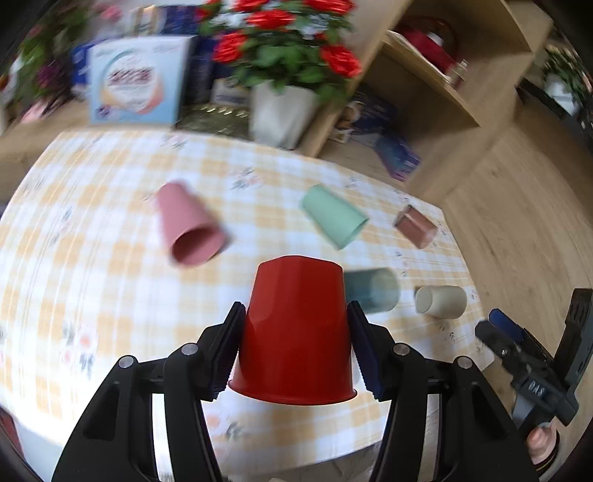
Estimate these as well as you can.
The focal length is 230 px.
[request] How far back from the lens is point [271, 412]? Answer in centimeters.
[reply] approximately 21 centimeters
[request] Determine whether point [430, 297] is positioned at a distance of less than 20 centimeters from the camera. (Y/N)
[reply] N
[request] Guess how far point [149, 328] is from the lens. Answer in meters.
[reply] approximately 0.21 meters
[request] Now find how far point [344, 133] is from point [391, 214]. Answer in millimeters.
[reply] approximately 347 millimeters
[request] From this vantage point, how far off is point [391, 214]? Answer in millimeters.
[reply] approximately 535 millimeters
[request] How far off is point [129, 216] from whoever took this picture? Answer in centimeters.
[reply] approximately 27 centimeters
